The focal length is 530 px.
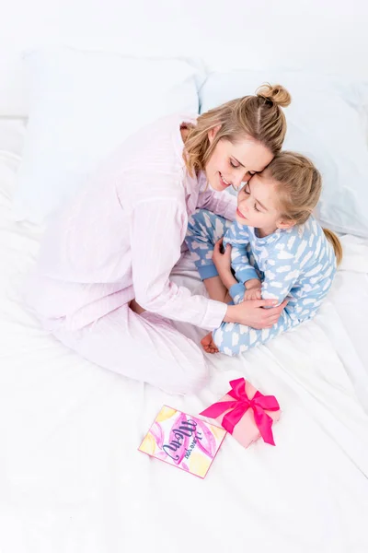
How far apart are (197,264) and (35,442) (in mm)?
686

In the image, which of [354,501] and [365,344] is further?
[365,344]

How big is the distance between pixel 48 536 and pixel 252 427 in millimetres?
478

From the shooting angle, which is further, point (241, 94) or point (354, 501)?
point (241, 94)

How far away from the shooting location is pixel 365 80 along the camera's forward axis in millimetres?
1846

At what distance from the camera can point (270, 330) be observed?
1.40m

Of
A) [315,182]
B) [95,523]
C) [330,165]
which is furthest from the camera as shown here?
[330,165]

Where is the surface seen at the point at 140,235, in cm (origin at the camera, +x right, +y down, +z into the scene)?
(-10, -9, 119)

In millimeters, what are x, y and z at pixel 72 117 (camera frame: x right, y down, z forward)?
(-346, -492, 1646)

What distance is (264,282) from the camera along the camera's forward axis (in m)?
1.36

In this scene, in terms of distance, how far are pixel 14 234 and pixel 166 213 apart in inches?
26.0

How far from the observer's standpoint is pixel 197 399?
50.8 inches

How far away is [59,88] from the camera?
1.67 m

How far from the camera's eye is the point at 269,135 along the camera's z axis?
3.68 ft

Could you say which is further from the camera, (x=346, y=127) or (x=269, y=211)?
(x=346, y=127)

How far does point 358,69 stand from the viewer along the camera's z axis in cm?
184

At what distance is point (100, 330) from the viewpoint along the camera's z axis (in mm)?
1346

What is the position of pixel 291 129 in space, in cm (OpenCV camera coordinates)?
(33, -45, 163)

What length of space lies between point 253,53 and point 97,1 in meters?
0.54

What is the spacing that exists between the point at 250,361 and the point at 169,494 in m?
0.43

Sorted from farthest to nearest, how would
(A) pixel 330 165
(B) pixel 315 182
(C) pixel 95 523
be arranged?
(A) pixel 330 165 > (B) pixel 315 182 > (C) pixel 95 523

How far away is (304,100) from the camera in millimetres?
1657

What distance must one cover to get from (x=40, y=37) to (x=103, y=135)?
477 millimetres
